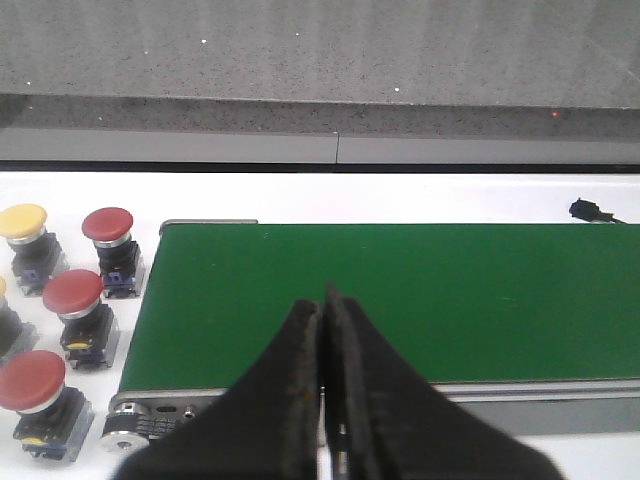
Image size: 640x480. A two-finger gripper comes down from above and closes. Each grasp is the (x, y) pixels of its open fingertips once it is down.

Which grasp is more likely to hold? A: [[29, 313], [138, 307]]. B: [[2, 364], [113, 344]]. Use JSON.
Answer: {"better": "A", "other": "slips"}

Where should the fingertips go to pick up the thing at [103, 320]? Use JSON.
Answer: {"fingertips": [[39, 335], [125, 299]]}

